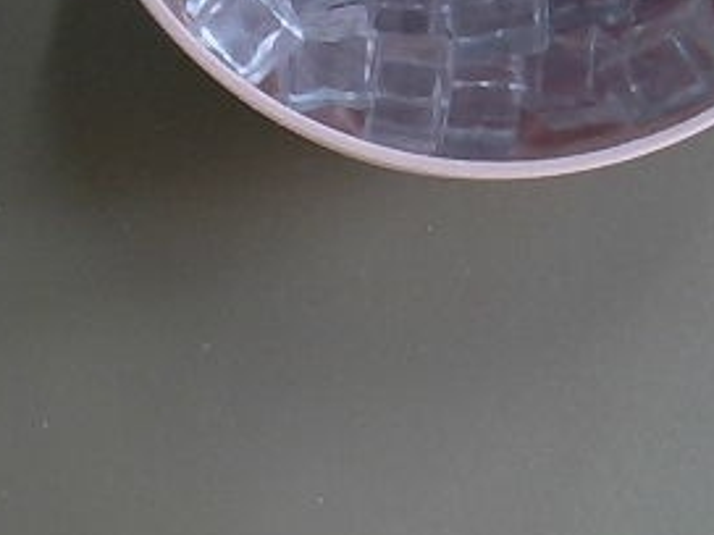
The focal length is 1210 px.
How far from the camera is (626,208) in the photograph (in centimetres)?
37.9

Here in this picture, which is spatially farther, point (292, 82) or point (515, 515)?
point (515, 515)

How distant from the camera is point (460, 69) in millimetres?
330

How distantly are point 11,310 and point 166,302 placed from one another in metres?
0.05

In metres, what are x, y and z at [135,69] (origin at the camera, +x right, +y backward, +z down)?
(-0.068, -0.376, -0.060)

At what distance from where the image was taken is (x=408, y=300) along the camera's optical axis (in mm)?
372

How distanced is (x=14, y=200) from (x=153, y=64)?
6.0cm

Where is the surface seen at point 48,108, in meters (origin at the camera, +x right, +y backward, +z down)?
(-0.094, -0.373, -0.048)

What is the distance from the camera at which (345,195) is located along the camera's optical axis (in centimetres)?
37.5

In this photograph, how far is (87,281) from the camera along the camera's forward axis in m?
0.37

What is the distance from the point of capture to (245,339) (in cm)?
36.8

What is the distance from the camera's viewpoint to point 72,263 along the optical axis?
36.7cm

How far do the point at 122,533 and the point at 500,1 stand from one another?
0.611 ft

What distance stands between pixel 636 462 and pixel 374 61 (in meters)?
0.14

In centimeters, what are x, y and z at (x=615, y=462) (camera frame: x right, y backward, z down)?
(7.8, -36.9, 5.9)

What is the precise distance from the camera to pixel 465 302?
373 mm

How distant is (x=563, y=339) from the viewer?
1.224 ft

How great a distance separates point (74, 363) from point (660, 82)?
183mm

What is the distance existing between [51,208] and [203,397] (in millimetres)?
74

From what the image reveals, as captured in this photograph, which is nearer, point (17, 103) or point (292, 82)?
point (292, 82)
